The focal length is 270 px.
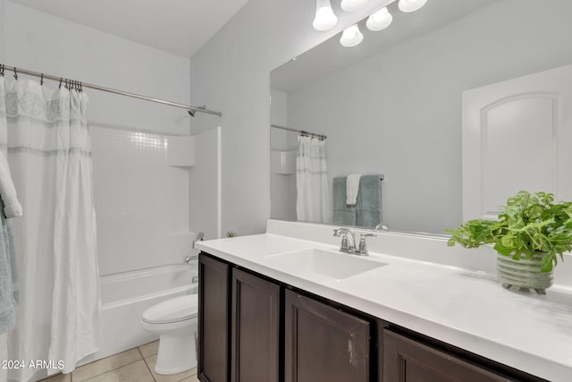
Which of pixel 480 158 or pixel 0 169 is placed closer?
pixel 480 158

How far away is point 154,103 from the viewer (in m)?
2.72

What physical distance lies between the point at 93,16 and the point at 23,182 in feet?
4.84

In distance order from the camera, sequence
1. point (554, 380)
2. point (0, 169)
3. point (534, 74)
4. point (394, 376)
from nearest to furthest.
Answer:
point (554, 380) < point (394, 376) < point (534, 74) < point (0, 169)

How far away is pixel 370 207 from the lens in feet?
4.24

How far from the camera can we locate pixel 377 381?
0.67 meters

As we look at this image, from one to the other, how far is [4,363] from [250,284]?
166cm

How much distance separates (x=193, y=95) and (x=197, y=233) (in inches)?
57.3

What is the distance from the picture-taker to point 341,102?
4.65 feet

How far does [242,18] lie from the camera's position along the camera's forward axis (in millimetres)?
2105

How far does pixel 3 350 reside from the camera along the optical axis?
1.54 meters

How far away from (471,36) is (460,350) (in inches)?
40.4

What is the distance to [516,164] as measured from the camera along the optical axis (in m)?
0.86

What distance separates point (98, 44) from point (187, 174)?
139 centimetres

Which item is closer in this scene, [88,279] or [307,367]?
[307,367]

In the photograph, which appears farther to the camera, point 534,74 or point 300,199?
point 300,199

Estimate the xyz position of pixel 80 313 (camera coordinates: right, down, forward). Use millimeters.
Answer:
(-1359, 811, 1775)

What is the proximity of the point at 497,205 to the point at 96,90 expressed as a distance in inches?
118

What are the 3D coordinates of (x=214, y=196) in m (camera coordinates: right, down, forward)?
(-0.64, 0.05, 2.41)

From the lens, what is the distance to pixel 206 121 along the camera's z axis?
2.59 m

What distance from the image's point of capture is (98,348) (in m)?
1.83

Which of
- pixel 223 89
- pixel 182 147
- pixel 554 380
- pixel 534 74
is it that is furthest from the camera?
pixel 182 147

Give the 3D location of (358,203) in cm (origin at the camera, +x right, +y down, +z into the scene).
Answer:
(36, 6, 134)
